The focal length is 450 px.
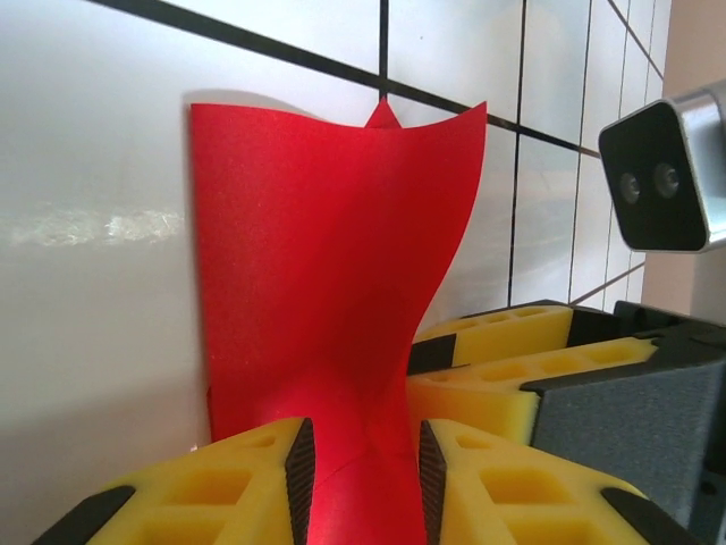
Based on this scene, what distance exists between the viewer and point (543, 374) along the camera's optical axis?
3.89 inches

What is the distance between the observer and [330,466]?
0.123 meters

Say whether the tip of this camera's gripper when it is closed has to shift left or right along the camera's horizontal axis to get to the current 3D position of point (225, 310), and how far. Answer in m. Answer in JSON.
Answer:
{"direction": "left", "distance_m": 0.030}

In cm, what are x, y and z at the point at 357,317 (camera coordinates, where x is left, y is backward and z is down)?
(0.1, -12.4, 1.2)

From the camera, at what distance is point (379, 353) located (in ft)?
0.409

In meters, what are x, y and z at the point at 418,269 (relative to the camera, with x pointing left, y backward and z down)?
(-0.017, -0.135, -0.002)

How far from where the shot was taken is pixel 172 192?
8.5 centimetres

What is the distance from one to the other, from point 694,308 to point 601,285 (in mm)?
234

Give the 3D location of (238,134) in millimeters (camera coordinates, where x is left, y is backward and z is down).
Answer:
(25, -93, -29)

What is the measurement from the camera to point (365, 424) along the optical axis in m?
0.127

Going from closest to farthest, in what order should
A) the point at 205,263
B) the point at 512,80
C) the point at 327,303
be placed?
the point at 205,263, the point at 327,303, the point at 512,80

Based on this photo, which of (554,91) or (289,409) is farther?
(554,91)

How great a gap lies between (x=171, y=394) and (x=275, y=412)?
0.089 ft

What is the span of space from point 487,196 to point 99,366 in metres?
0.154

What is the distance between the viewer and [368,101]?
124 mm

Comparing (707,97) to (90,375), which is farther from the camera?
(707,97)

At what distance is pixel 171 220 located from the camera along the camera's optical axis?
0.085 meters

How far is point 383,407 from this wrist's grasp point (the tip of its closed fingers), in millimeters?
25

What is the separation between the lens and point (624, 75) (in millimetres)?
347

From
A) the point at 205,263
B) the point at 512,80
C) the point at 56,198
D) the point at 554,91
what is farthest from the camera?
the point at 554,91

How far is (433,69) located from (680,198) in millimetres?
82

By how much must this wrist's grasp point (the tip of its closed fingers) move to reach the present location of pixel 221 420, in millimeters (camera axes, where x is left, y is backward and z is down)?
(32, -4, -2)

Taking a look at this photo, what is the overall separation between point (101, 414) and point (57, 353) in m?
0.014

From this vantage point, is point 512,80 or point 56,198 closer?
point 56,198

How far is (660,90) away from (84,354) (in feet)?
1.917

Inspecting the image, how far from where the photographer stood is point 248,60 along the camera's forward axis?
3.71 inches

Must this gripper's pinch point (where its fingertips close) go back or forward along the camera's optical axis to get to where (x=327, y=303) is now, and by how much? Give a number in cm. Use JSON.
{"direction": "forward", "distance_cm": 2.3}
